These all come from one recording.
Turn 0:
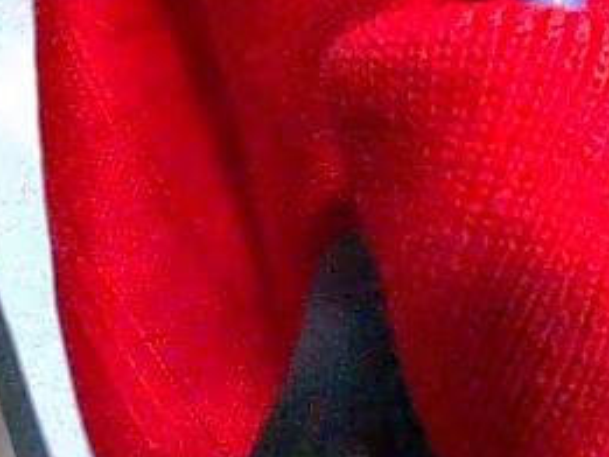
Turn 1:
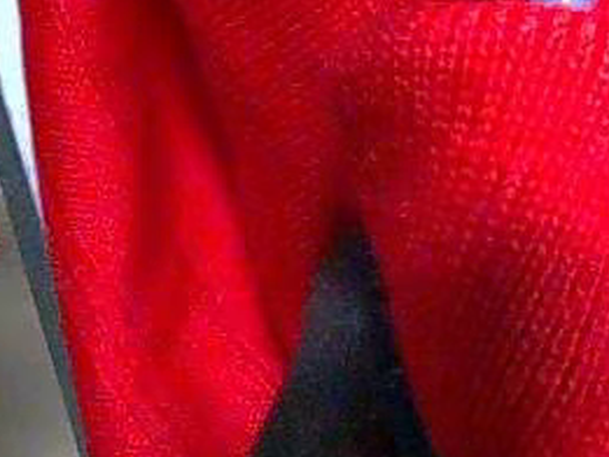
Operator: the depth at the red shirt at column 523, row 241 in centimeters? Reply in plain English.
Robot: About 5.2 cm from the camera.
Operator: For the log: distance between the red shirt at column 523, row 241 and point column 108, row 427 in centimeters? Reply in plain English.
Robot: approx 7.1 cm
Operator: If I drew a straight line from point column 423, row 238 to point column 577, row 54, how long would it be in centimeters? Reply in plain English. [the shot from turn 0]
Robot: 1.4 cm or so.
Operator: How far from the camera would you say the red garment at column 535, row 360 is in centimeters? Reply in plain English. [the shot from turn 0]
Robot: 5.3 cm from the camera.
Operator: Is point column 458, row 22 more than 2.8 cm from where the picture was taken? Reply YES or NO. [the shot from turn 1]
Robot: YES
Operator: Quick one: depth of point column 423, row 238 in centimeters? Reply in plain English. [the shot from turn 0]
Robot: 5.6 cm.
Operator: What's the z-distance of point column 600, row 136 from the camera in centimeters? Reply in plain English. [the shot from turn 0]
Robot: Close to 5.3 cm.
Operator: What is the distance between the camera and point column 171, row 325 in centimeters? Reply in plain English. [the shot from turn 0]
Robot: It's 11.2 cm away.
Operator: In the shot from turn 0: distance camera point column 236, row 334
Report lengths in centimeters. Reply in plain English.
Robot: Its depth is about 11.0 cm.
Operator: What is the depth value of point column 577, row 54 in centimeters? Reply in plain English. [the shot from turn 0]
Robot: Close to 5.3 cm.
